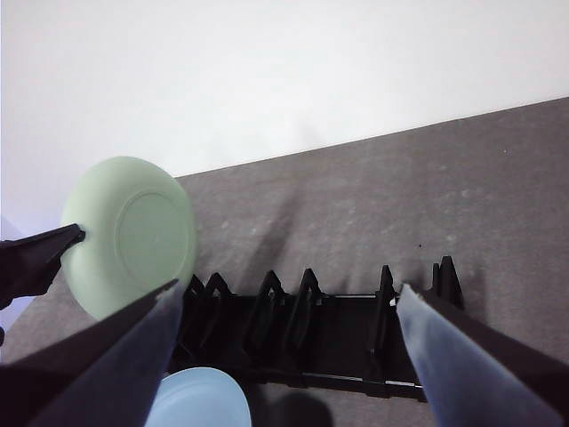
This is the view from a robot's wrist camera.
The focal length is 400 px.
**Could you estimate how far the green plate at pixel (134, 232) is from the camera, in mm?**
about 426 mm

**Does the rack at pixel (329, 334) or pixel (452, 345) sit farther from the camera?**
the rack at pixel (329, 334)

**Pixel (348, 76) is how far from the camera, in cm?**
about 71.5 cm

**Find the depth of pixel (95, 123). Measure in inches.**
about 37.9 in

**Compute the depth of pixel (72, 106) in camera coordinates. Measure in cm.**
about 94.5 cm

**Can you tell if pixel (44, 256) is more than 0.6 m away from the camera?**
no

